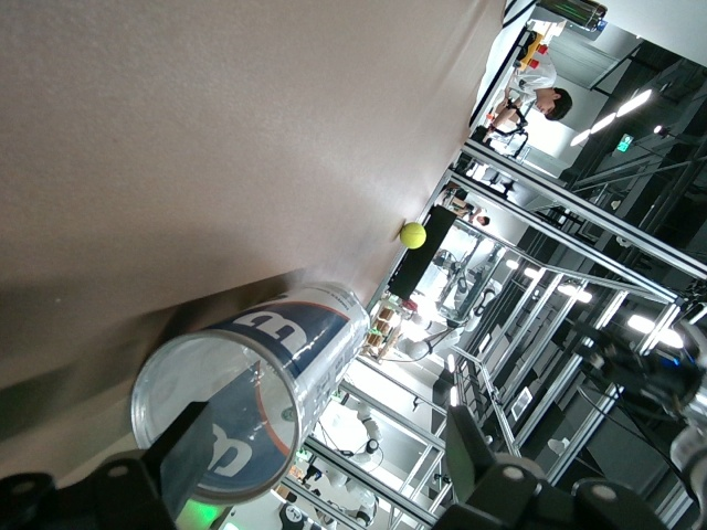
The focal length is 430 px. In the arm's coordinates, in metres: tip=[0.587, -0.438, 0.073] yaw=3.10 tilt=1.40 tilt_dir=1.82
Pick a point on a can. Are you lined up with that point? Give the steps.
Can: pixel (271, 405)
Where the gripper would land, going straight down: (180, 337)
Offset right in the picture ≈ -0.010 m, ignoring height (the point only appears right of the landing spot because of the viewpoint)
Offset up in the picture ≈ -0.049 m
Picture right, in the arm's axes = (cos(yaw), sin(yaw)) = (cos(3.10), sin(3.10)) = (-0.999, 0.042)
Picture up, in the arm's axes = (-sin(yaw), cos(yaw)) = (-0.042, -0.999)
Move = offset right × picture right + offset up × picture up = -0.010 × (-0.999, 0.042) + (-0.049) × (-0.042, -0.999) = (0.012, 0.049) m
New position = tip + move = (0.587, -0.438) + (0.012, 0.049) = (0.599, -0.389) m
Length of the move = √(0.012² + 0.049²) = 0.050 m
Lined up (within 0.02 m)? 0.050 ≥ 0.02, so no
